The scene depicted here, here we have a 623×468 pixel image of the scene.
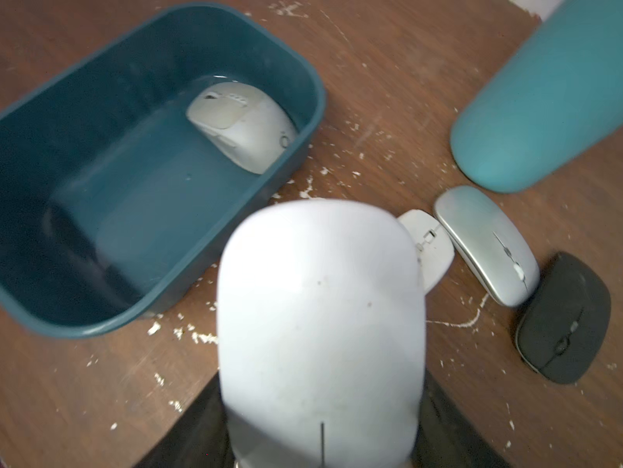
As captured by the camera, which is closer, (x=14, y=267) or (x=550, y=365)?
(x=14, y=267)

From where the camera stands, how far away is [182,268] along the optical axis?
157 millimetres

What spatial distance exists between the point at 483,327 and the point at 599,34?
20.0cm

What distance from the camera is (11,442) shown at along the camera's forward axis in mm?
183

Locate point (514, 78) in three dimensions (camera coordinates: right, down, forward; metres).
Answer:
(0.155, -0.111, 0.194)

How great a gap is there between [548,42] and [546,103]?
0.036m

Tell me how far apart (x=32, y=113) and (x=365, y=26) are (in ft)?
1.131

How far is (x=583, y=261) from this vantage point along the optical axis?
0.843ft

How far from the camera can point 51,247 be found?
213mm

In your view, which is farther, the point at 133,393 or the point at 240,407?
the point at 133,393

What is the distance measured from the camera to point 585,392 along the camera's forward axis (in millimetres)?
219

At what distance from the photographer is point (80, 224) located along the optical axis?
22.2cm

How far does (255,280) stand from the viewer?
6.8 centimetres

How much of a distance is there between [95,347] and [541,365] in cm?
34.6

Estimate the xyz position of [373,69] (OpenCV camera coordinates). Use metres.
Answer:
(0.075, -0.183, 0.308)

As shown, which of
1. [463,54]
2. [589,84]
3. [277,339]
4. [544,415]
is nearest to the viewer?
[277,339]

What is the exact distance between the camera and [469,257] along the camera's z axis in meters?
0.227

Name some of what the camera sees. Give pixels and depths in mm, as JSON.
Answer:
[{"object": "white mouse", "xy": [319, 324], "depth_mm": 67}]
